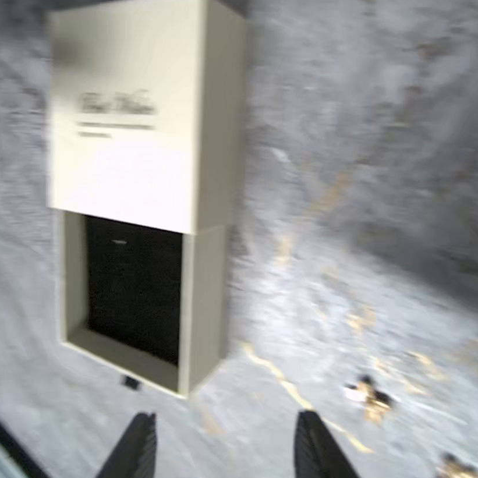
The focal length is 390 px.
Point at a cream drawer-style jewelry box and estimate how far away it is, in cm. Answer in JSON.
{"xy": [147, 95], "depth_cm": 14.5}
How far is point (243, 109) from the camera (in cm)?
16.5
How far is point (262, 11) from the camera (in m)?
0.157
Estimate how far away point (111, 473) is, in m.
0.072
